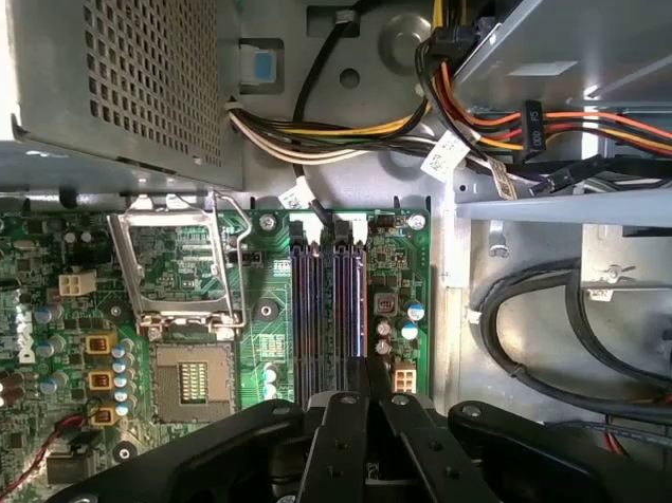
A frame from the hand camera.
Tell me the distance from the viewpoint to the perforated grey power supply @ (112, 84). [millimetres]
85 millimeters
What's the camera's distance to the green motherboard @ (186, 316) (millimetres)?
200 millimeters
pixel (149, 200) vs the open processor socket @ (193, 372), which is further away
the open processor socket @ (193, 372)
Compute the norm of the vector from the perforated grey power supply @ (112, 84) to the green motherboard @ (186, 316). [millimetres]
134 millimeters
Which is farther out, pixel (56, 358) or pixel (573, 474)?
pixel (56, 358)
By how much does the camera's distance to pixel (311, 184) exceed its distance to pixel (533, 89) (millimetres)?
46 millimeters
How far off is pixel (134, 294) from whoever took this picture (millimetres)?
194 millimeters
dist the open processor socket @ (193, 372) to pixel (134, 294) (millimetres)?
49 millimeters
